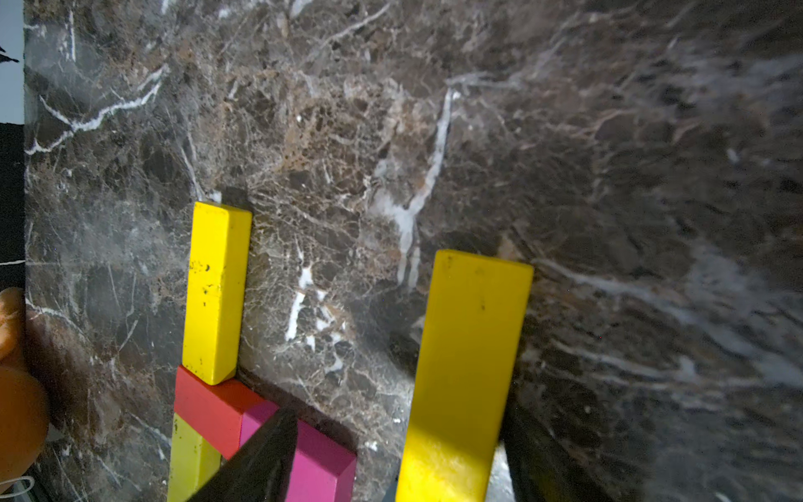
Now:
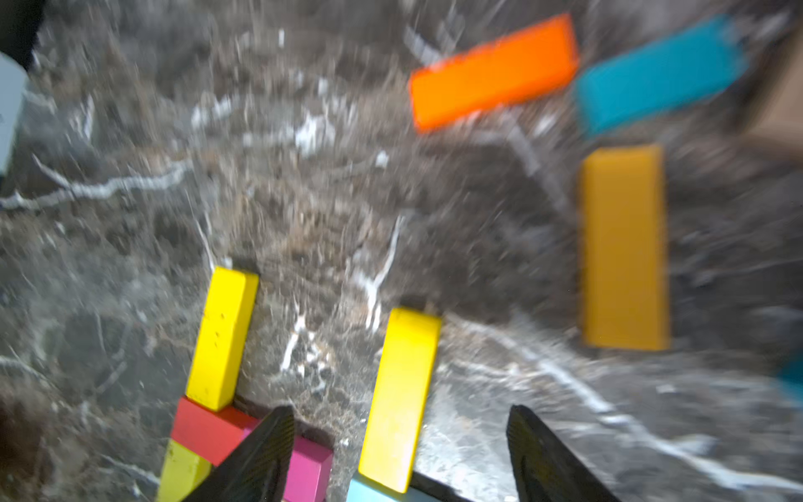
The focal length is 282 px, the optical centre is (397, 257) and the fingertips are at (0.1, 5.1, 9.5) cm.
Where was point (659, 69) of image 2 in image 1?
out of view
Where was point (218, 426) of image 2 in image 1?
[217, 406]
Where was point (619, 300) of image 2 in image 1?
out of view
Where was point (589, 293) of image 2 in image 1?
out of view
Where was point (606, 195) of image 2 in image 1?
out of view
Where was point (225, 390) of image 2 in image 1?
[221, 362]
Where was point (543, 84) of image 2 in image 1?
out of view
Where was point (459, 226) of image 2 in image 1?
[571, 91]
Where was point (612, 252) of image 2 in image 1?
out of view
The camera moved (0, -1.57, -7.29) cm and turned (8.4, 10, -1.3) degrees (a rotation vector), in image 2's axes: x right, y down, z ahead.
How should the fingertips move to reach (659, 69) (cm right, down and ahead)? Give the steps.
Match in image 1: out of view, so can't triangulate
Estimated depth ≈ 13.9 cm
Right of the camera ≈ 13.0 cm
Down from the camera ≈ -8.7 cm
From the fingertips = (right, down, depth) - fingertips = (13.0, -8.7, 13.9) - (0.1, 5.1, 9.5) = (12.9, -13.8, 4.4) cm
Between the fingers? no
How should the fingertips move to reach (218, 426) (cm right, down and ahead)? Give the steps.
Match in image 1: (217, 406)
Lens distortion: small
With the camera's turn undone = (217, 406) rotated by (-8.4, -10, 1.3) degrees = (107, 488)
Disparity in x = 107 - 218 = -111 px
Pixels from centre = 107 - 397 = -290 px
Depth = (focal length · move right - pixels from centre · move ahead) / disparity = (282 · 0 - (-290) · (-7.29)) / (-111) = (0 - 2114.1) / (-111) = -2114.1 / (-111) = 19.0 cm
Right of the camera ≈ -12.0 cm
Down from the camera ≈ 10.6 cm
From the fingertips = (right, down, depth) - fingertips = (-12.0, 10.6, 19.0) - (0.1, 5.1, 9.5) = (-12.1, 5.5, 9.5) cm
Between the fingers? no
